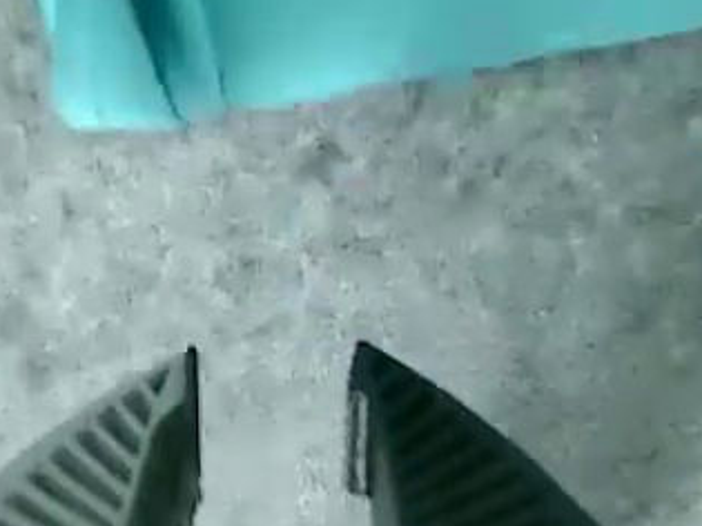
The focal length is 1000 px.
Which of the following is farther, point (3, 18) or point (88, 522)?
point (3, 18)

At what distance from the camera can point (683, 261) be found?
19.1 centimetres

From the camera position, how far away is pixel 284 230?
0.173 metres

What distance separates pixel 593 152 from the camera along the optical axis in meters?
0.173

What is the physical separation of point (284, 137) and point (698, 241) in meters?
0.080

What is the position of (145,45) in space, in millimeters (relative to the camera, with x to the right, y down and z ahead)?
(-30, -32, 145)

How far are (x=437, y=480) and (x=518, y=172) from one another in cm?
8.1

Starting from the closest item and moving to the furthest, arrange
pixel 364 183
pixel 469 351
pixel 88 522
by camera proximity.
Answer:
1. pixel 88 522
2. pixel 364 183
3. pixel 469 351

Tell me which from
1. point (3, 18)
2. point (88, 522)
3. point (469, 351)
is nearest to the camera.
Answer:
point (88, 522)

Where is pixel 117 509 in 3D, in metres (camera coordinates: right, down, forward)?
(-0.022, 0.024, 0.097)

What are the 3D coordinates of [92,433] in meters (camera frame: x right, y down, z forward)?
(-0.028, 0.018, 0.108)

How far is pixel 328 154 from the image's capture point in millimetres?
166

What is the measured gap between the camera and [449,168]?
17.1 centimetres

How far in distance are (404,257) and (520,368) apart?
0.037m

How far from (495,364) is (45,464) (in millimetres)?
113

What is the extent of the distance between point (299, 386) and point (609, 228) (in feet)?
0.211

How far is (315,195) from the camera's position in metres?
0.170

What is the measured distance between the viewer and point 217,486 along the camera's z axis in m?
0.203

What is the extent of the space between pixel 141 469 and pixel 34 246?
0.075 metres

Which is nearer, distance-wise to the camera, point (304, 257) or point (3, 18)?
point (3, 18)

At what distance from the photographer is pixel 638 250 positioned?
0.187 m

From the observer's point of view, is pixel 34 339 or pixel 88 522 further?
pixel 34 339

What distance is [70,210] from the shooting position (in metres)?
0.164
